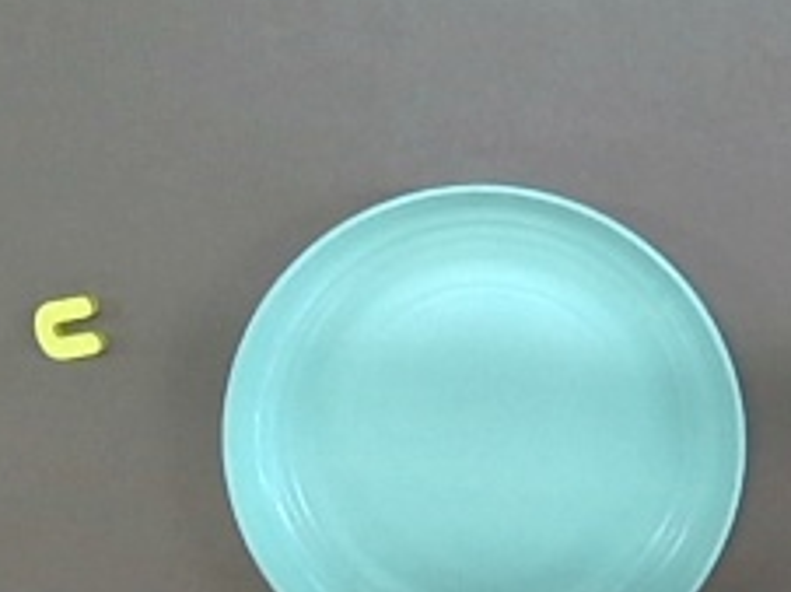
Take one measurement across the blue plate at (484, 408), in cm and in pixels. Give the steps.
Actual size ≈ 19.7 cm
Opposite edges: (225, 441), (743, 441)
Apparent size = 743 - 225 = 518 px
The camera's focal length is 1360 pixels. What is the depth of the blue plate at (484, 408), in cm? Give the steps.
Depth = focal length * actual size / apparent size = 1360 * 19.7 / 518 = 51.7 cm
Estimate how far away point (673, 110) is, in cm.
51.1
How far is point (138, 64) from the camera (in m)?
0.510
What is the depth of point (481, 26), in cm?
50.6
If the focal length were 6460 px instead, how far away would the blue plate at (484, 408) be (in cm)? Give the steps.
Depth = focal length * actual size / apparent size = 6460 * 19.7 / 518 = 245.7 cm
